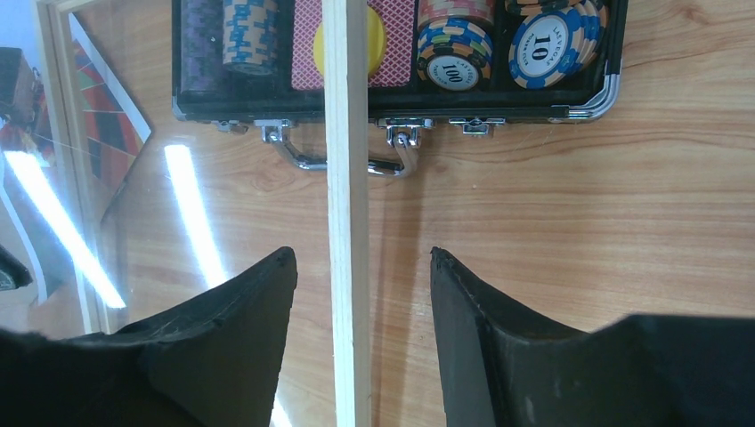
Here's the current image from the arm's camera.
- How far does the metal clip at (475,126) sit to either side of the jaws? In millimetres, please. Answer in JSON. Positive means right.
- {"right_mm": 57}
- How far must you still advance to be level with the metal clip at (475,126)? In millimetres, please. Answer in JSON.
- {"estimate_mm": 75}
